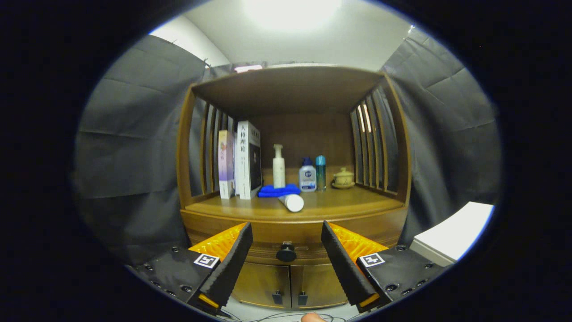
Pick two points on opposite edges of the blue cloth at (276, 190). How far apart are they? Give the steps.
True size ≈ 12.7 cm
Edge pixels: (259, 191), (299, 190)
Apparent size = √((299 − 259)² + (191 − 190)²) = 40 px
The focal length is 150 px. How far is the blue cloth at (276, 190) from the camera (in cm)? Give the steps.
Distance = focal length × true size / apparent size = 150 × 12.7 / 40 = 47.6 cm
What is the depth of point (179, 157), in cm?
27.9
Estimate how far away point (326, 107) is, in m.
0.530
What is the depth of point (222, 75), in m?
1.096
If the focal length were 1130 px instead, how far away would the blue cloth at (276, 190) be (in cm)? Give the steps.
Distance = focal length × true size / apparent size = 1130 × 12.7 / 40 = 358.8 cm
